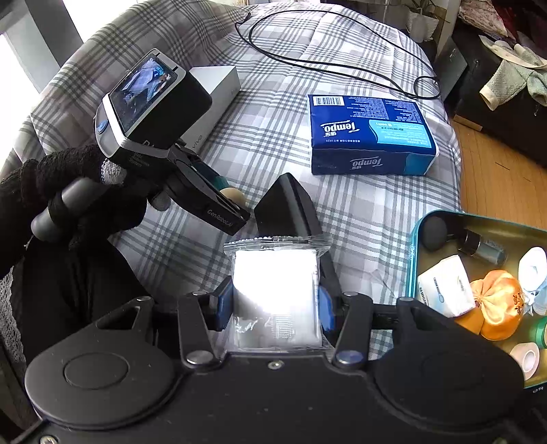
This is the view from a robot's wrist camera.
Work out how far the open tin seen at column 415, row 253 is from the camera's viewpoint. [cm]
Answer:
23.2 centimetres.
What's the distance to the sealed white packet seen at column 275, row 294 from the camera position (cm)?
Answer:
12.3 centimetres.
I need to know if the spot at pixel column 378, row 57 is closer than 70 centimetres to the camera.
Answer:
Yes.
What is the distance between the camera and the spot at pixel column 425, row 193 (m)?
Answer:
0.293 metres.
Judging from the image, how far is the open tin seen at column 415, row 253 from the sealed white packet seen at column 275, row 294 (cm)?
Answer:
18.0 centimetres.
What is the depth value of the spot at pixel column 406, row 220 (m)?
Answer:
0.279 metres.
